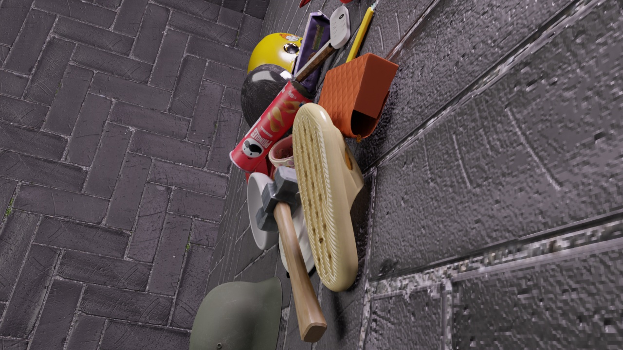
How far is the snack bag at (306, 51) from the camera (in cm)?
106.8
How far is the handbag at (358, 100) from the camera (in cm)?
65.5
